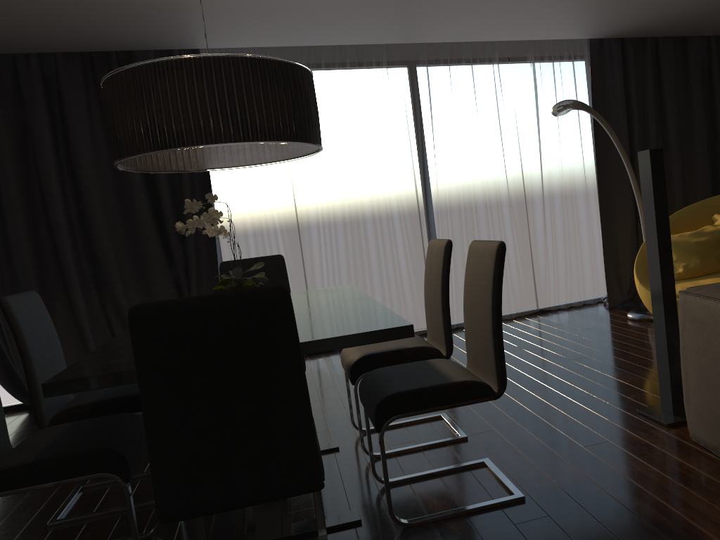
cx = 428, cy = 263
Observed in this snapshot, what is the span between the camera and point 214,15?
390cm

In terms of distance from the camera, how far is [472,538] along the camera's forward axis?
6.80ft

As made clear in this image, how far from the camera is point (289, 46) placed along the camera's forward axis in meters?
5.20

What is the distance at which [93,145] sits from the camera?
459cm

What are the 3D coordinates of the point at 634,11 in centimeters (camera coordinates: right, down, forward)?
(164, -200, 491)

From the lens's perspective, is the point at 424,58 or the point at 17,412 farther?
the point at 424,58

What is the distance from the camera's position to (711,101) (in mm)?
6274

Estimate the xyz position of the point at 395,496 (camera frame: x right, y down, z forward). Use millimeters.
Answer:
(-130, 923, 2452)

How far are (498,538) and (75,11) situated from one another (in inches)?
143

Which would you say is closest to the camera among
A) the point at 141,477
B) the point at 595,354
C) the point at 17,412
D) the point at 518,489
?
the point at 518,489

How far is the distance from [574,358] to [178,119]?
3.05 m

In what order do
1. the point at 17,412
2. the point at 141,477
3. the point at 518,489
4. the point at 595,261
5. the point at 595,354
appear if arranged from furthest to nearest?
the point at 595,261
the point at 17,412
the point at 595,354
the point at 141,477
the point at 518,489

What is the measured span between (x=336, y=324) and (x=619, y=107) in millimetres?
4618

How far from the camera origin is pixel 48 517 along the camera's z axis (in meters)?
2.65

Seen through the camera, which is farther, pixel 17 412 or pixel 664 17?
pixel 664 17

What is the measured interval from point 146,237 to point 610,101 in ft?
14.0

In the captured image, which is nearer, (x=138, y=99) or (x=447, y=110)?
(x=138, y=99)

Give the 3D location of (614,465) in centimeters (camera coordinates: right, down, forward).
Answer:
(75, 82, 250)

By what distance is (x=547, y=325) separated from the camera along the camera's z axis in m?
5.47

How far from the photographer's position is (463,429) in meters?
3.11

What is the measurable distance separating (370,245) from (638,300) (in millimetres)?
2758

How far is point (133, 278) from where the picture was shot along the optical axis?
15.6 ft

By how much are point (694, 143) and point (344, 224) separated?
142 inches
